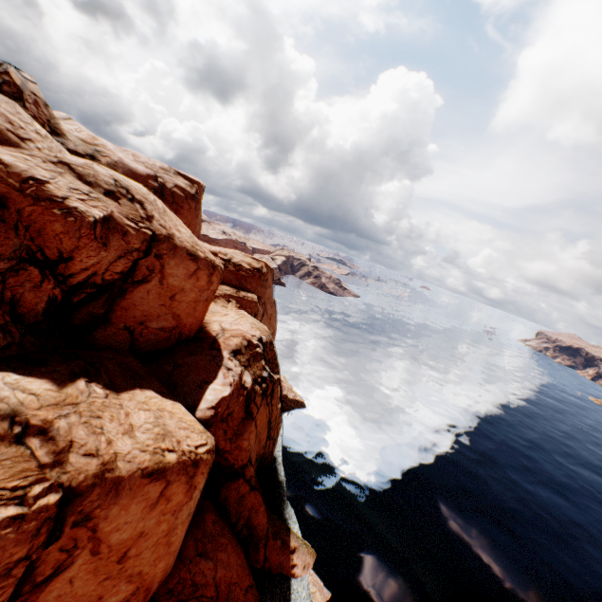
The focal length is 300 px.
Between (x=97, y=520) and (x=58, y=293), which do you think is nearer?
(x=97, y=520)

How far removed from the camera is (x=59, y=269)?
56.3 feet

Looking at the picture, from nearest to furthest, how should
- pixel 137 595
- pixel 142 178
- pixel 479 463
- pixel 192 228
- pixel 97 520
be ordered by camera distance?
pixel 97 520, pixel 137 595, pixel 142 178, pixel 192 228, pixel 479 463

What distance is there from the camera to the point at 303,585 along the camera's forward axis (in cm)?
2486

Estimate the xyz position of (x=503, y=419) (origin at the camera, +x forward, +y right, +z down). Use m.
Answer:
(70.58, 47.22, 27.65)

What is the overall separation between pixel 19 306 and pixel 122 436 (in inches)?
345

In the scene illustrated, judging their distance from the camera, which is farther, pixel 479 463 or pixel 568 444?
pixel 568 444

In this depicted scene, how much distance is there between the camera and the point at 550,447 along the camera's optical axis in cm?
6426

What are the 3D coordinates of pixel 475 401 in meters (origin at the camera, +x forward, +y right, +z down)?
(75.45, 43.40, 25.08)

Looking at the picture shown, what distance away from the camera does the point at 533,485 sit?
4912cm

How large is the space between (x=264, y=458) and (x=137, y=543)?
2025 cm

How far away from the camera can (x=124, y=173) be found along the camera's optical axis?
25295mm

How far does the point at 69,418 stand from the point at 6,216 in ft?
35.7

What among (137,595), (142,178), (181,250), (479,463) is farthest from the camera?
(479,463)

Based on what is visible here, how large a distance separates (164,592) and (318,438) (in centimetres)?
2807

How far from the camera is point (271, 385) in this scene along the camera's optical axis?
2893 centimetres

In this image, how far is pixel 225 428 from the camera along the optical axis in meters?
23.4

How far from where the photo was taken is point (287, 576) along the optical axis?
2464 centimetres

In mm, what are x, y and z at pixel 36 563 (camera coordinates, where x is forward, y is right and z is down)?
(11544, -10048, 9985)

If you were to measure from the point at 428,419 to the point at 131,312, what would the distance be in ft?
186

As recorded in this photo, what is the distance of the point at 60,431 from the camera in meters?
12.6

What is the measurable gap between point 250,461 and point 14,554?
1811 cm

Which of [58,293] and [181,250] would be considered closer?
[58,293]
